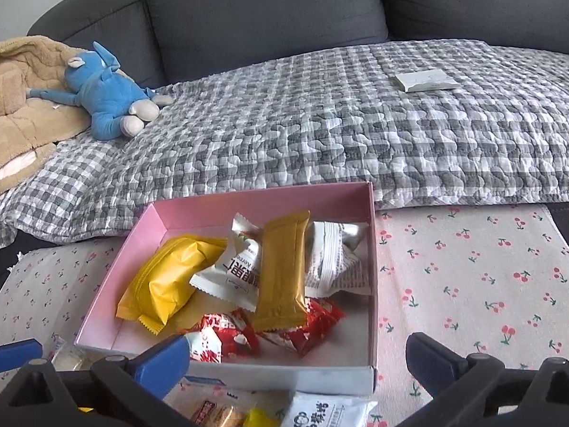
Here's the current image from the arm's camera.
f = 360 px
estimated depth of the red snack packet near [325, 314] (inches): 10.4
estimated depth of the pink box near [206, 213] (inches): 15.2
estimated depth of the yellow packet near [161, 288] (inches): 11.5
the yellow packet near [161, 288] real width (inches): 2.0
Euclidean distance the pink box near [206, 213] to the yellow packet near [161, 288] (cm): 12.2
